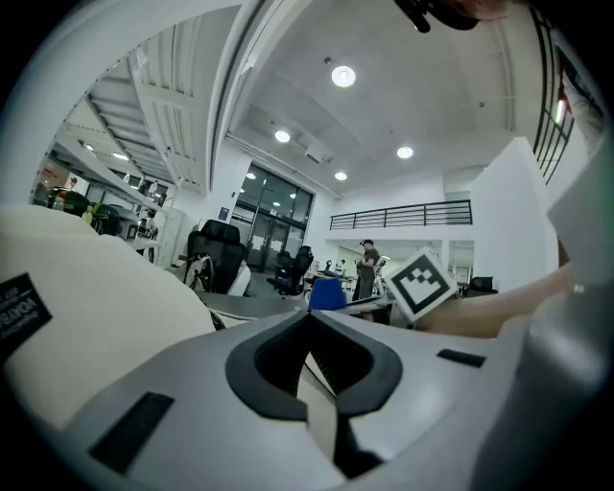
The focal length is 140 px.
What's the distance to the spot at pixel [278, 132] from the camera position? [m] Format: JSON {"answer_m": 4.23}
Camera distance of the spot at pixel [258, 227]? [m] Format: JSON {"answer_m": 5.85}
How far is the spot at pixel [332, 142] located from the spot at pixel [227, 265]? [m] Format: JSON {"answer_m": 5.94}
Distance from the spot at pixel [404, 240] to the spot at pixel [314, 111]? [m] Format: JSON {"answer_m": 5.49}
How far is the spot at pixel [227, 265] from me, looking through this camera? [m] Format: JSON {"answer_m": 1.18}
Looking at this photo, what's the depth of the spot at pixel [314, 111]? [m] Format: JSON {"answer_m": 3.98}
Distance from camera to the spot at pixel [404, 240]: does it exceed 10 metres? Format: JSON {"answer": false}
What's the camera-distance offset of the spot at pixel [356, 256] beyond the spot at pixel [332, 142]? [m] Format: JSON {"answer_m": 1.90}
